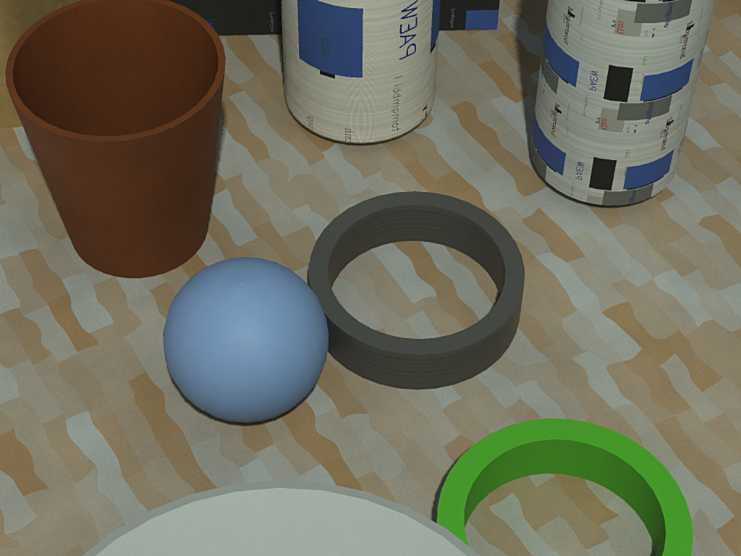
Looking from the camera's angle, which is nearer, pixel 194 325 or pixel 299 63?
pixel 194 325

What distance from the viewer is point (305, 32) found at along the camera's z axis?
28.36 inches

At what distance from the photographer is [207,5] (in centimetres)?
80.0

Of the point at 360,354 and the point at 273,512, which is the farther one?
the point at 360,354

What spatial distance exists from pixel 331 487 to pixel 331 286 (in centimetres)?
19.1

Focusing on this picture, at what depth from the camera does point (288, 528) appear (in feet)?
1.78

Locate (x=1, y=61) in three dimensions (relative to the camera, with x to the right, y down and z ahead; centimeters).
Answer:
(-17.1, -10.0, 73.8)

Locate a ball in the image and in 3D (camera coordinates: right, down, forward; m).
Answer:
(245, 339), at (-0.048, 0.024, 0.611)

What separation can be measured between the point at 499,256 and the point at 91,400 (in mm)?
185

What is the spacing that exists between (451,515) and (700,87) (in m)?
0.30

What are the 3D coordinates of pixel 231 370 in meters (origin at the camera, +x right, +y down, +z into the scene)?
(-0.053, 0.035, 0.613)

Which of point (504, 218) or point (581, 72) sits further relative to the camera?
point (504, 218)

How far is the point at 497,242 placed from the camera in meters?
0.69

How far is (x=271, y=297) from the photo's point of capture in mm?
619

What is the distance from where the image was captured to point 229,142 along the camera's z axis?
765 mm

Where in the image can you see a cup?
[117, 91]

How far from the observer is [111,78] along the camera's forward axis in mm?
707

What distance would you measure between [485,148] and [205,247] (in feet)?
0.48

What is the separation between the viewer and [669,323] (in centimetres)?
69.6
